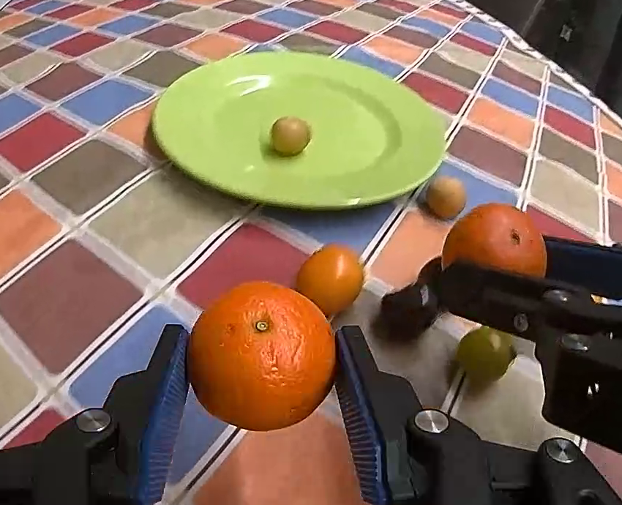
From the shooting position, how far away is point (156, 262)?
0.230 meters

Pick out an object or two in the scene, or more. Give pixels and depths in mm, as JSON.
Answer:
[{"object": "orange", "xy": [260, 356], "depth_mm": 97}, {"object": "green plate", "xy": [358, 135], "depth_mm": 330}]

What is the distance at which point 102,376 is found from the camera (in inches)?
7.11

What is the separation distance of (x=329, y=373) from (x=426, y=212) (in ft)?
0.648

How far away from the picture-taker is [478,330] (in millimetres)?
200

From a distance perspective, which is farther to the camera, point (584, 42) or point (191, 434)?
point (584, 42)

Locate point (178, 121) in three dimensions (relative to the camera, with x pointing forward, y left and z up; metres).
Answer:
(0.296, 0.092, 0.091)

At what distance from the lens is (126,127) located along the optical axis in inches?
12.37

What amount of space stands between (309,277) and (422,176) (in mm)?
114

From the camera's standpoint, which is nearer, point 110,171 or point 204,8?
point 110,171

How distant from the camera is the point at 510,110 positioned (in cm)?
41.3

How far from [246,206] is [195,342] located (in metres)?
0.172

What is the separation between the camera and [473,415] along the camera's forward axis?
7.49 inches

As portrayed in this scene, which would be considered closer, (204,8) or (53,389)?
(53,389)

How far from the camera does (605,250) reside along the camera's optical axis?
135 millimetres

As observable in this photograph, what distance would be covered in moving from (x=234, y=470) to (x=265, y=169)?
0.614 feet

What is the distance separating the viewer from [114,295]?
211 millimetres

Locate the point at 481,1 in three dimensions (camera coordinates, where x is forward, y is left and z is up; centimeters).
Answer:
(69.5, -32.9, 45.2)
